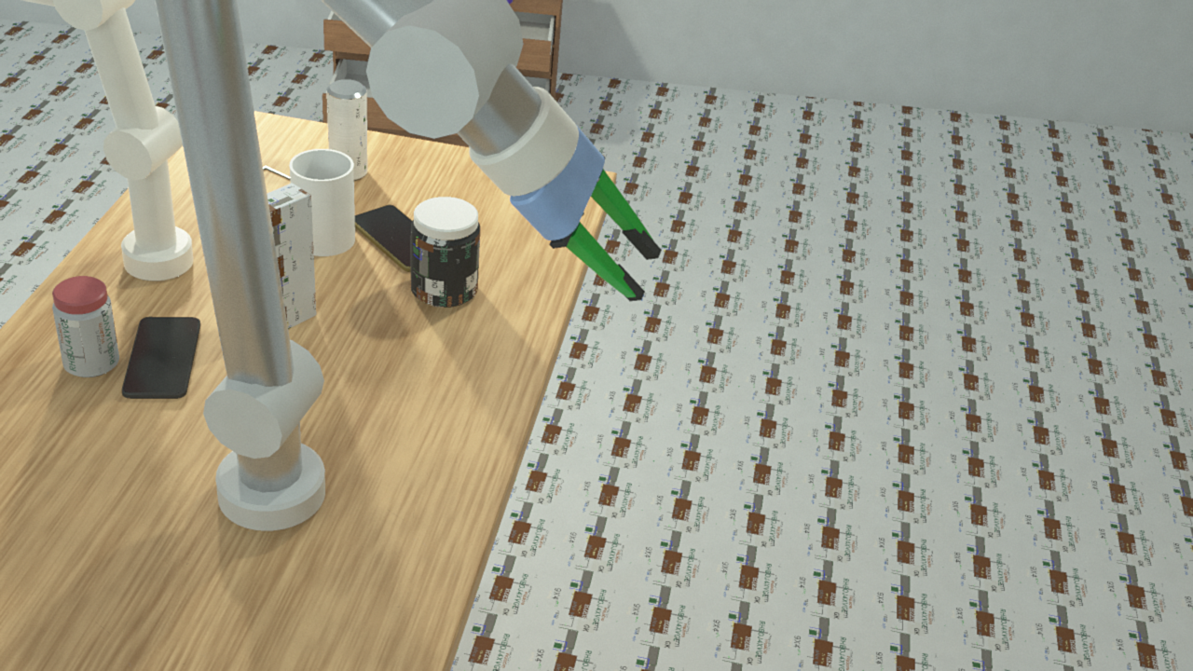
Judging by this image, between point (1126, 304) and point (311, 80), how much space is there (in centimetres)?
237.5

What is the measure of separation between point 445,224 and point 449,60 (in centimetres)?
73.1

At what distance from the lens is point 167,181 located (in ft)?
5.406

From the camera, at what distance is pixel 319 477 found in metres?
1.398

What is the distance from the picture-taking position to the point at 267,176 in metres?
1.913

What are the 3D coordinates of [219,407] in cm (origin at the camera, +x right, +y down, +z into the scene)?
(-35.6, 6.8, 130.2)

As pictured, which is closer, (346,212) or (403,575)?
(403,575)

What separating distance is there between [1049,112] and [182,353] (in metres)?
3.400

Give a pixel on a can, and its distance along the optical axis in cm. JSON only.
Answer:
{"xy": [349, 122], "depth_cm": 186.2}

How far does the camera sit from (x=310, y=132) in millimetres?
2020

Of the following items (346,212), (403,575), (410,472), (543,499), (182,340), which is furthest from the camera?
(543,499)

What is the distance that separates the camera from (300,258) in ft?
5.259

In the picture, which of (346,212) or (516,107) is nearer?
(516,107)

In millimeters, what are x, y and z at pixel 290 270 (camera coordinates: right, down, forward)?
(-355, -75, 1599)

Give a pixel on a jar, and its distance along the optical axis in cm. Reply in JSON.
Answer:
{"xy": [85, 326], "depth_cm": 149.4}

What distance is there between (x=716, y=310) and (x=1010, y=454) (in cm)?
76.8

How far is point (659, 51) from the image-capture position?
4.235 meters

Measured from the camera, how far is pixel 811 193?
150.94 inches

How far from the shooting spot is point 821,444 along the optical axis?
117.45 inches
